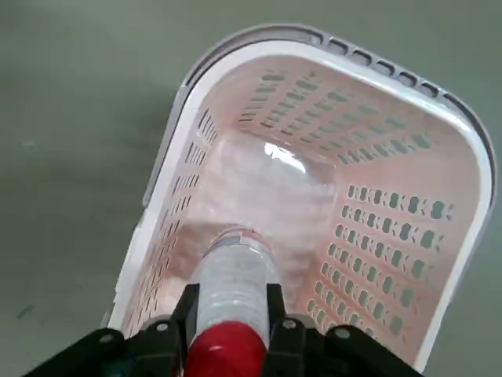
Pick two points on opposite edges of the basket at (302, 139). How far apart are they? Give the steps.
Actual size ≈ 20.1 cm
Opposite edges: (155, 162), (467, 260)
Apparent size = √((467 - 155)² + (260 - 162)²) = 327 px
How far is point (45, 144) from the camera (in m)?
0.305
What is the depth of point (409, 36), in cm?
34.9
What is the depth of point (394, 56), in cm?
34.8
